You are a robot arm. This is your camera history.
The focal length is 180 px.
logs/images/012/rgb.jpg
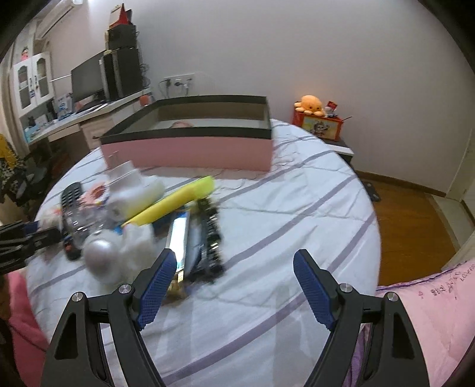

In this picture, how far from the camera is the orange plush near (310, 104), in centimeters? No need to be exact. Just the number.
96
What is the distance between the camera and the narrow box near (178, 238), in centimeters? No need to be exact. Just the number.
14
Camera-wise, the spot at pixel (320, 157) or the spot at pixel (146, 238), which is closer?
spot at pixel (146, 238)
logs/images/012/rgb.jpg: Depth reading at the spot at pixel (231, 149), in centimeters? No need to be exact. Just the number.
23
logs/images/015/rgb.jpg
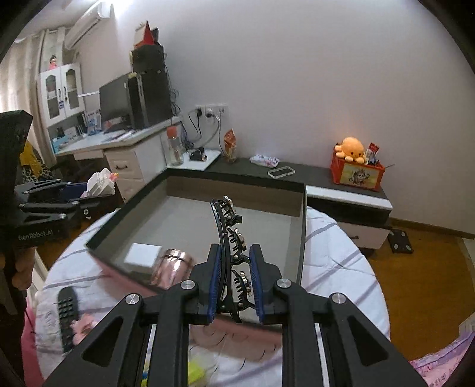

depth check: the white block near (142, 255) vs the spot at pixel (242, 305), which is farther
white block near (142, 255)
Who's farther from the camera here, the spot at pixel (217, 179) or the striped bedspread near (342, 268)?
spot at pixel (217, 179)
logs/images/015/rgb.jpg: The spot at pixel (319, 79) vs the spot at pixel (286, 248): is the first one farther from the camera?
Yes
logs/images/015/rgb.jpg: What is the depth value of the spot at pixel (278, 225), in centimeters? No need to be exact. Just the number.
29
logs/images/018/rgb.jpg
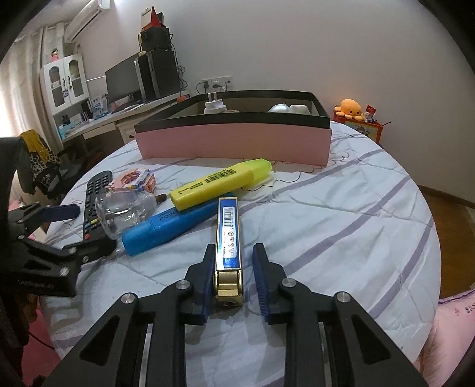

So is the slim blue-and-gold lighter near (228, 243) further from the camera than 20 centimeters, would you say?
No
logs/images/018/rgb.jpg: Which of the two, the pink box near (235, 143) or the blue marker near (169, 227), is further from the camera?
pink box
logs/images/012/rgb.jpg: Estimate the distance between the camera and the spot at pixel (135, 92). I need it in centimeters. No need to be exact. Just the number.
100
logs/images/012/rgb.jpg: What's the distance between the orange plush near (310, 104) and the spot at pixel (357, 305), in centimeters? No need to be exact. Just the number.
121
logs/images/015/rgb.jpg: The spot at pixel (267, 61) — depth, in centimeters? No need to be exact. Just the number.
86
